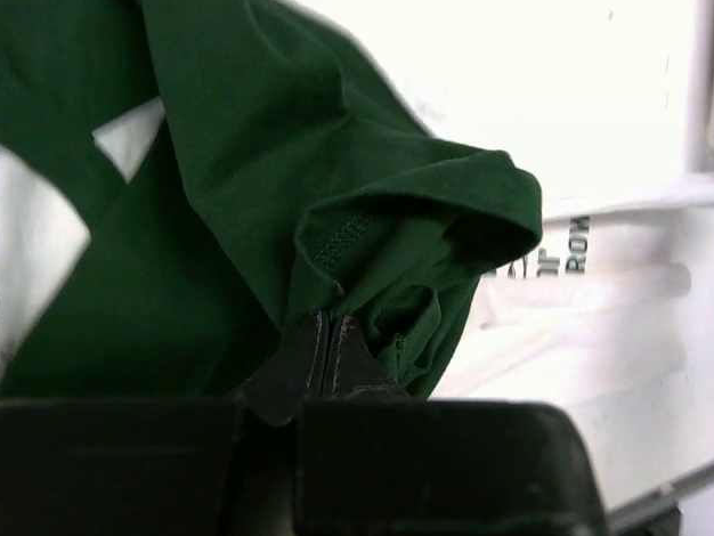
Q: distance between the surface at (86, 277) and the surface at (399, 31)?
About 223 mm.
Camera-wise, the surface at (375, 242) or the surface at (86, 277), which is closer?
The surface at (375, 242).
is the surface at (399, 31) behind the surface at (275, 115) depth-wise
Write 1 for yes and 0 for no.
1
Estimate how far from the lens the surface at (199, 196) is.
About 192 mm.
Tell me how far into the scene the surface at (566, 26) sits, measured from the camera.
About 363 mm.
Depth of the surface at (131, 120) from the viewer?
About 200 mm.
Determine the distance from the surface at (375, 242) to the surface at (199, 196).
About 86 mm.
